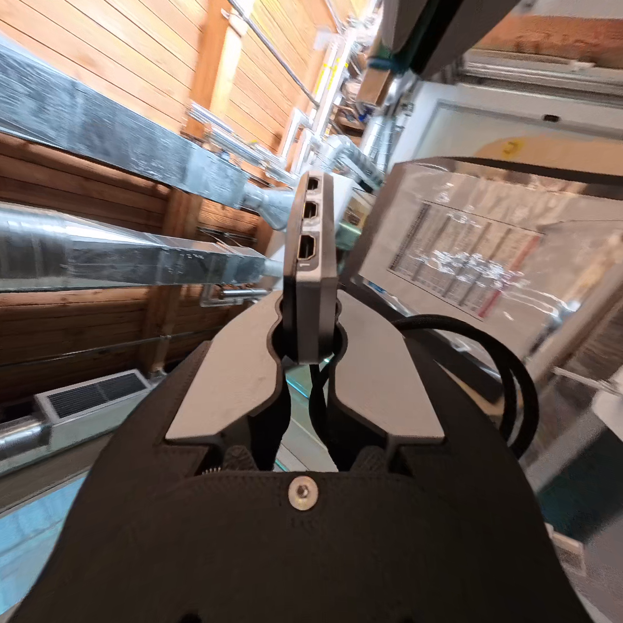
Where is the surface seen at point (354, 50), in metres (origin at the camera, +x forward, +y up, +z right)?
(2.499, 2.492, 0.414)

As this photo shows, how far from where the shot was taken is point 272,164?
2.353m

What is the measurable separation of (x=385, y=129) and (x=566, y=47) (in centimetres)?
170.9

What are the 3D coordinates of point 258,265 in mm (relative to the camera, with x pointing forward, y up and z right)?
(2795, 488, -567)

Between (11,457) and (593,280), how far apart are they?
2835mm

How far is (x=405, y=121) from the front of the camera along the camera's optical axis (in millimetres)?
3620

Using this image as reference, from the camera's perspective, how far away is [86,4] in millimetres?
1516

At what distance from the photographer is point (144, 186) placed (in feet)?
7.186

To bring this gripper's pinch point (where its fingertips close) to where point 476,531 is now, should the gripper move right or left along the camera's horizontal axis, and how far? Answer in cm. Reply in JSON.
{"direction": "right", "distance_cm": 2.9}

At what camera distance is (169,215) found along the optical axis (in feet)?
7.904

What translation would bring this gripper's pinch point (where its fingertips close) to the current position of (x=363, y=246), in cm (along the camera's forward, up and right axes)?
(38.4, 12.3, 10.6)

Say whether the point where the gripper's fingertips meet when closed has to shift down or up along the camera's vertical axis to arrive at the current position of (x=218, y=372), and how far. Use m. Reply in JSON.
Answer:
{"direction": "down", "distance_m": 0.028}

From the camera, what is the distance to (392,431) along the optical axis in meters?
0.064

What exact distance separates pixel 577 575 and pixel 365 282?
435 millimetres

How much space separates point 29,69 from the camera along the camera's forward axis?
43.41 inches

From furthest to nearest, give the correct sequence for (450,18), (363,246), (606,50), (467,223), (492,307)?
(606,50) → (363,246) → (467,223) → (492,307) → (450,18)

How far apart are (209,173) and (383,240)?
1924 mm

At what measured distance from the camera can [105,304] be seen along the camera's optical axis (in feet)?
7.973

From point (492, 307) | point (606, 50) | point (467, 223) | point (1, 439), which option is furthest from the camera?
point (606, 50)

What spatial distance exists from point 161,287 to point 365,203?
100.15 inches

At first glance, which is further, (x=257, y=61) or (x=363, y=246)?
(x=257, y=61)

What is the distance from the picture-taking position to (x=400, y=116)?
11.893ft

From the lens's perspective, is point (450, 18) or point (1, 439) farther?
point (1, 439)

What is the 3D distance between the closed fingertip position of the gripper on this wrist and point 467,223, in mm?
350

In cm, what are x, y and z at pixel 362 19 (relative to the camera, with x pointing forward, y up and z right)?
(234.1, 261.4, 45.8)

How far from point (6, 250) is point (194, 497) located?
1.890m

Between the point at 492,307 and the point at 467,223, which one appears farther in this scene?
the point at 467,223
